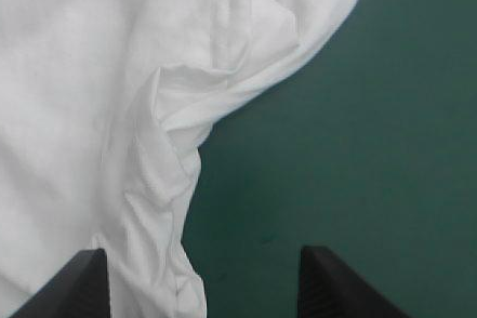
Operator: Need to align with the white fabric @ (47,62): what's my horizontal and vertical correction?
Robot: Left by 7.9 cm, up by 1.4 cm.
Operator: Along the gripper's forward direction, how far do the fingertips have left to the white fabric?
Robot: 18.0 cm.
